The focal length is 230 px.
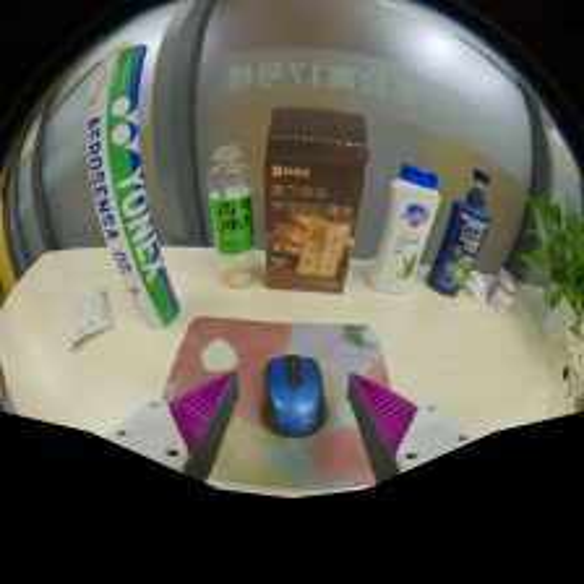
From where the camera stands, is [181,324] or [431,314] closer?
[181,324]

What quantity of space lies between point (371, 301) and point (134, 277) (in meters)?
0.333

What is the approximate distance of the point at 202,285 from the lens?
359 millimetres

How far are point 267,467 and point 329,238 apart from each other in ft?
0.897

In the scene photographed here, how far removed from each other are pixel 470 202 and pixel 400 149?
19.6 centimetres

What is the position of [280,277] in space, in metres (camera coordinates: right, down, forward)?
(-0.018, -0.020, 0.336)

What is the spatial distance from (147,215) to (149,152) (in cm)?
37.0

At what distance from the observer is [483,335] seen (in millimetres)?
279

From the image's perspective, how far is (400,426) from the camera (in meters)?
0.083

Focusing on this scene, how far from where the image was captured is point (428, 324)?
0.992 ft

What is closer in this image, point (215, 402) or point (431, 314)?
point (215, 402)

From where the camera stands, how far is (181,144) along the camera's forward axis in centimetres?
35.1

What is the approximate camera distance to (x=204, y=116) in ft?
1.143

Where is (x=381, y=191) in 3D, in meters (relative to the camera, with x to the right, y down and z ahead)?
(0.194, -0.216, 0.435)

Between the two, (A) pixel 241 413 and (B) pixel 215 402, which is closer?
(B) pixel 215 402

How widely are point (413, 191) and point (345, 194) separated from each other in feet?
0.314

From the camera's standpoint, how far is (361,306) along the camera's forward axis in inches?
13.06

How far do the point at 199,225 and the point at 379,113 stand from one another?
485 millimetres

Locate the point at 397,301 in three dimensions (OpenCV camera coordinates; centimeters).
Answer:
(17.0, 1.6, 34.2)

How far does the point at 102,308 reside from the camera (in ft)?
0.933

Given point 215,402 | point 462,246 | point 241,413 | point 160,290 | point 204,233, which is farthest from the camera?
point 204,233

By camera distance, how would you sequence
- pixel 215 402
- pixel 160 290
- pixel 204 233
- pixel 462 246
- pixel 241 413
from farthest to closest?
pixel 204 233, pixel 462 246, pixel 160 290, pixel 241 413, pixel 215 402

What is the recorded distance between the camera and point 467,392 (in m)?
0.207
